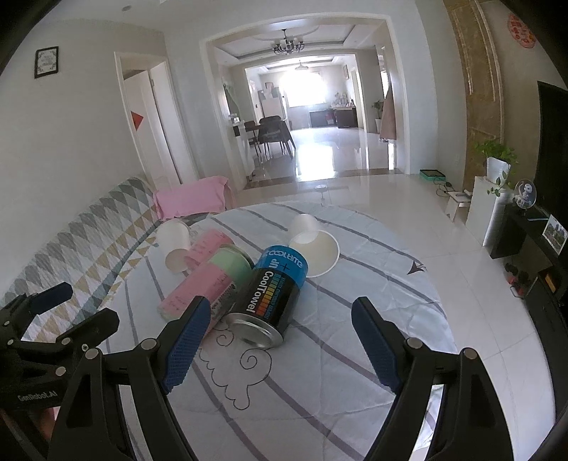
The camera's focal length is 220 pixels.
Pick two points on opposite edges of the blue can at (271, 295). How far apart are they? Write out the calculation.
Physical size ~ 5.3 cm
Opposite edges: (249, 283), (293, 308)
Size in pixels = sqrt((293 - 249)**2 + (308 - 283)**2) = 51 px
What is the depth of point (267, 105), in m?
4.547
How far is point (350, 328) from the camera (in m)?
0.221
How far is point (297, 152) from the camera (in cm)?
397.7
